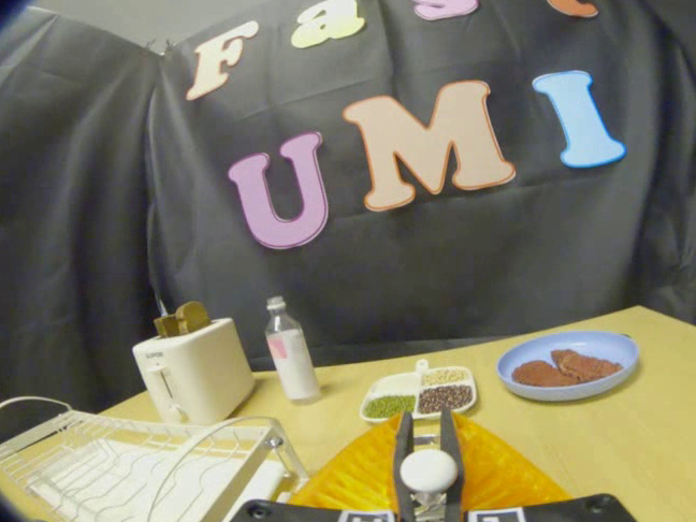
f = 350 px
Determine whether pixel (x=446, y=54) is located at a distance greater than 180 cm from the camera.
no

Determine whether pixel (x=161, y=144) is located at a distance greater than 200 cm from the camera.
no

Determine whether pixel (x=497, y=132) is located at a distance greater than 110 cm from the camera.
no

Determine whether pixel (x=559, y=66) is located at a distance greater than 160 cm from the camera.
no

Determine whether pixel (x=386, y=248) is located at a distance greater than 51 cm from the camera.
yes

Determine whether pixel (x=547, y=113) is located at a distance greater than 28 cm from the camera.
yes

